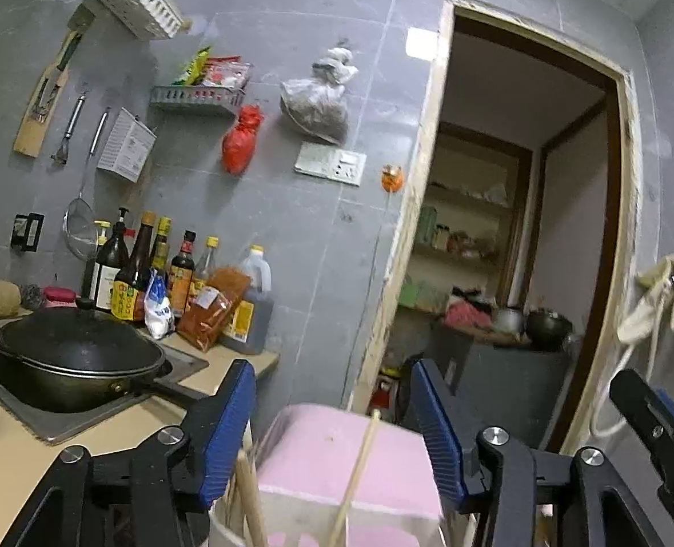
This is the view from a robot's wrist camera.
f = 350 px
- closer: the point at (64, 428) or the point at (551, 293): point at (64, 428)
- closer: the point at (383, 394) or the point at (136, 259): point at (136, 259)
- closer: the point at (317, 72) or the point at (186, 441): point at (186, 441)
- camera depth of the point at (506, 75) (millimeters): 1444
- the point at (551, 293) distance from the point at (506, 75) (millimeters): 1136
